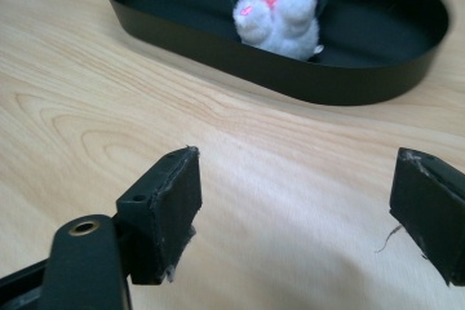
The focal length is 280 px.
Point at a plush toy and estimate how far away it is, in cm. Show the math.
Position in the image: (278, 22)
Endpoints: (237, 30), (318, 30)
Apparent span = 318 - 237 = 81 px
True span: about 5.7 cm
Depth = focal length * true span / apparent span = 280 * 5.7 / 81 = 19.7 cm
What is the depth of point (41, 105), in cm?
19.3
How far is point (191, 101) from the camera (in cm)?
19.0
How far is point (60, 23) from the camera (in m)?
0.260
